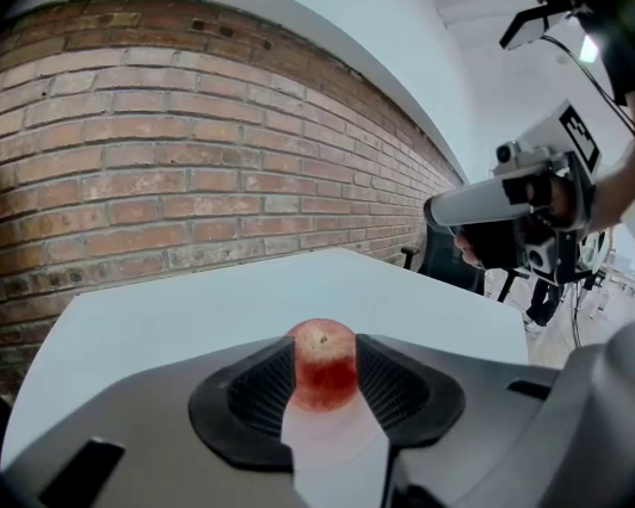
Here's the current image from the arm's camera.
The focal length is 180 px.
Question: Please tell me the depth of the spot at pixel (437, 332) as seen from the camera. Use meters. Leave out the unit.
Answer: 0.234

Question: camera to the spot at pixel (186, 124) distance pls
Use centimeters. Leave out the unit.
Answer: 28.7

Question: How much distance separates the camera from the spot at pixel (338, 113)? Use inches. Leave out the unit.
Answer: 20.4

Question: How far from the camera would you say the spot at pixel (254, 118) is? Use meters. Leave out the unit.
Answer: 0.373

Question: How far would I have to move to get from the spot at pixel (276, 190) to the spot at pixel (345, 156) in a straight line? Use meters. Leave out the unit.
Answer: 0.298

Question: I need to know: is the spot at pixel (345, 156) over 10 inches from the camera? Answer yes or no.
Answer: Yes

